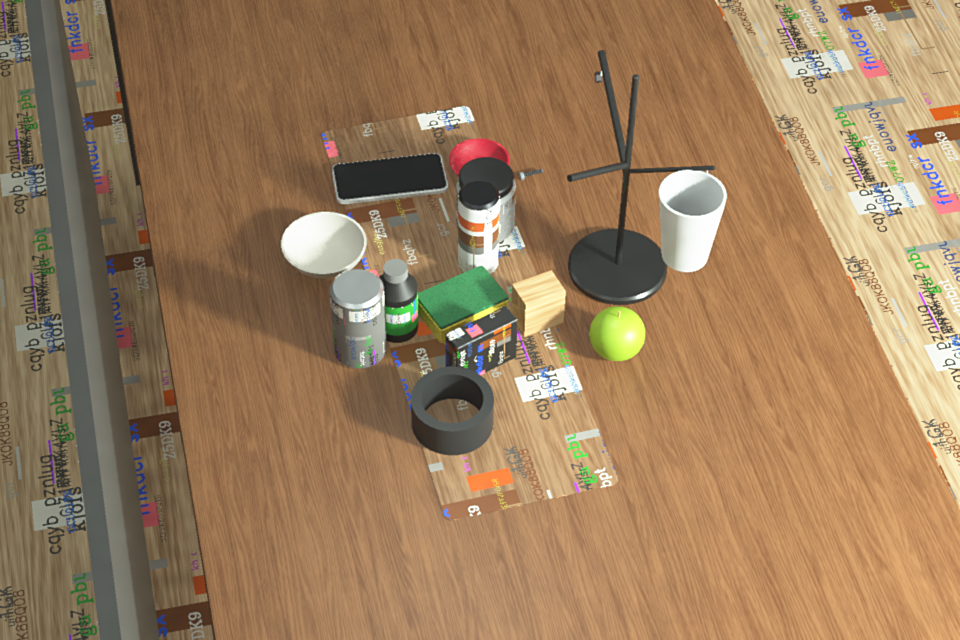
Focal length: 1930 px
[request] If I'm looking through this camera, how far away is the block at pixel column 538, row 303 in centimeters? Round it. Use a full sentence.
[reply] The distance between the camera and the block at pixel column 538, row 303 comes out to 245 cm.
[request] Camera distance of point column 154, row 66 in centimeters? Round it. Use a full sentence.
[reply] The z-distance from the camera to point column 154, row 66 is 282 cm.
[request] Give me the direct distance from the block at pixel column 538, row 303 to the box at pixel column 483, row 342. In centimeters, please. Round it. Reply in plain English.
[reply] Straight-line distance, the block at pixel column 538, row 303 to the box at pixel column 483, row 342: 10 cm.
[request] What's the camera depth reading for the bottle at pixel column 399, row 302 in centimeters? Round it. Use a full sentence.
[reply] Measured from the camera, the bottle at pixel column 399, row 302 is 242 cm away.
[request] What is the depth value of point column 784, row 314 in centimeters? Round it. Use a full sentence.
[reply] The range from the camera to point column 784, row 314 is 252 cm.
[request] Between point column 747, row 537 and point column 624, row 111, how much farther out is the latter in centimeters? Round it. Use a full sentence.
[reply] The distance from the camera to point column 624, row 111 exceeds that to point column 747, row 537 by 48 cm.
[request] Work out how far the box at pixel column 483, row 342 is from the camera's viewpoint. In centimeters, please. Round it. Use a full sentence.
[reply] From the lens, the box at pixel column 483, row 342 is about 240 cm away.
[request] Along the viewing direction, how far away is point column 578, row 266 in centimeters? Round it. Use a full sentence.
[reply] The distance between the camera and point column 578, row 266 comes out to 255 cm.
